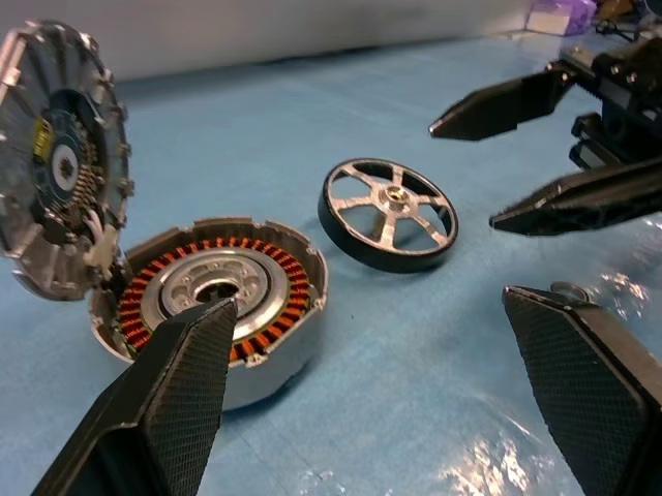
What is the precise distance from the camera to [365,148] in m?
0.406

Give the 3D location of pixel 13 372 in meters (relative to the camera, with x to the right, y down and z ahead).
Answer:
(-0.142, 0.055, 0.179)

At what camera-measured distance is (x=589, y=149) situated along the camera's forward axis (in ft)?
0.671

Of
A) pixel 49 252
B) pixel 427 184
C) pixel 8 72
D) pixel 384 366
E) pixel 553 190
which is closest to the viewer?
pixel 8 72

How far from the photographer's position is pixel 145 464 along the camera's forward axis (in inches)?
2.41

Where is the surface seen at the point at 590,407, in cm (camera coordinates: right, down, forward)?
(4.5, 2.8, 7.0)

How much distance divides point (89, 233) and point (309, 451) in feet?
0.399

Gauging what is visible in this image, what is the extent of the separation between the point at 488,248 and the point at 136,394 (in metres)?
0.256

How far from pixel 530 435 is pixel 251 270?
0.484 ft

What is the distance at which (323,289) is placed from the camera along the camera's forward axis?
0.187 m

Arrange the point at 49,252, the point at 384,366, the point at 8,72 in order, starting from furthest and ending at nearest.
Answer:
the point at 384,366
the point at 49,252
the point at 8,72

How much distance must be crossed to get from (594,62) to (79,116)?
22.4 centimetres

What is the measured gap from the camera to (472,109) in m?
0.205

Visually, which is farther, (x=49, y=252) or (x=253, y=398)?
(x=253, y=398)

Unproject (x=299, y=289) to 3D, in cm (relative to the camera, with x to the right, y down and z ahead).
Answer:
(-1.5, 1.8, 18.5)

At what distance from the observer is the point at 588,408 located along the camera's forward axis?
7.1 centimetres

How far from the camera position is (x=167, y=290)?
0.177 m

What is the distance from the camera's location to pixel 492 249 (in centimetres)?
27.8

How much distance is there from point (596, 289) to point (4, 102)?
305mm

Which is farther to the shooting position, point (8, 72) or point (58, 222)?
point (58, 222)

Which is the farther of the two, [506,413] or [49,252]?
[506,413]

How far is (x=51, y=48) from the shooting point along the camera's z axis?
11.2 cm
